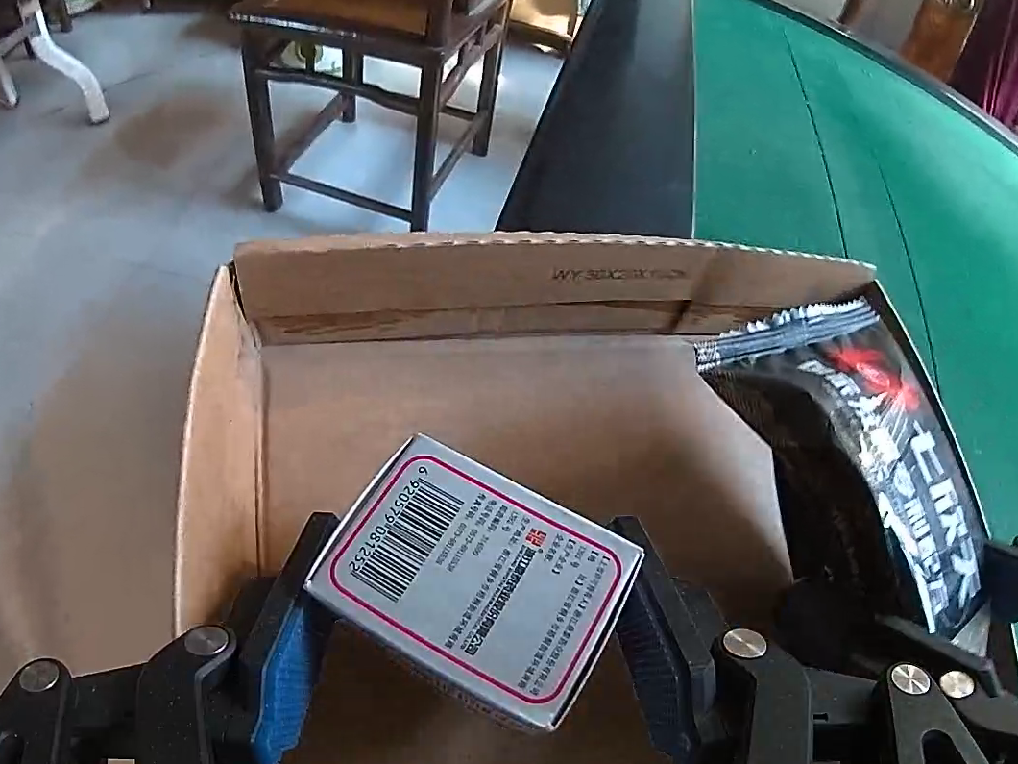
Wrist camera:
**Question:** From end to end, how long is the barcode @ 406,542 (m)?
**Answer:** 0.020 meters

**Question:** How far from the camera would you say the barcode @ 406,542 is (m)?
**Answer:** 0.091 meters

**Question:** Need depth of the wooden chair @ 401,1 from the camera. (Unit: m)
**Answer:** 0.849 meters

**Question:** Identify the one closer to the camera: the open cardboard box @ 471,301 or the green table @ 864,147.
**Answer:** the open cardboard box

